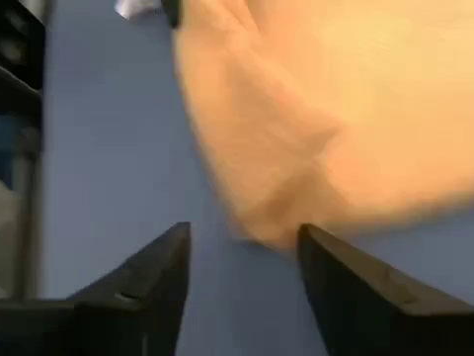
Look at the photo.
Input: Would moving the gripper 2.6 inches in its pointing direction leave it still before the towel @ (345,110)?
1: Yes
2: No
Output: 2
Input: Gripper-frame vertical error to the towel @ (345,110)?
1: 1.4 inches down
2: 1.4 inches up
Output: 2
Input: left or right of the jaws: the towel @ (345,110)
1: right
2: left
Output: 1
